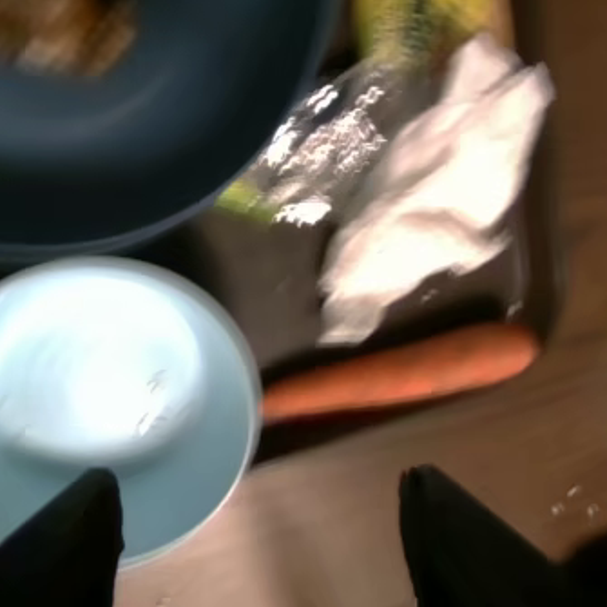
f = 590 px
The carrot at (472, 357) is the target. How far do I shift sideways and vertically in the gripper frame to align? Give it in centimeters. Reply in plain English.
The sideways and vertical offset from the gripper's axis to the carrot at (472, 357) is 9.6 centimeters right and 7.4 centimeters down.

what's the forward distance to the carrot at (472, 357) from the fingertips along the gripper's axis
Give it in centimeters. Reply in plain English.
Measured along the approach axis, the fingertips are short of the carrot at (472, 357) by 15.5 centimeters.

